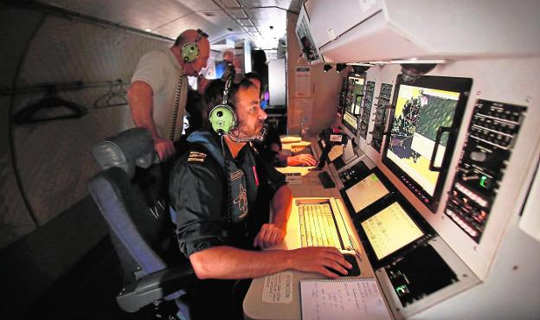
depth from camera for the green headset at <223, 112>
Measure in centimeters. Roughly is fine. That's 98 cm.
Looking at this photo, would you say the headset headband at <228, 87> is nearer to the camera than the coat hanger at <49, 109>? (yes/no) Yes.
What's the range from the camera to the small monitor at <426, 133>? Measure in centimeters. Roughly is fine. The small monitor at <426, 133> sits about 89 cm away.
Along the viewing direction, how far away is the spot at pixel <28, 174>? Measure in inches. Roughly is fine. The depth is 65 in.
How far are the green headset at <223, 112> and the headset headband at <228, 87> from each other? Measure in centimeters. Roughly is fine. roughly 10 cm
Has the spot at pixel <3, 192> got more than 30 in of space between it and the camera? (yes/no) Yes.
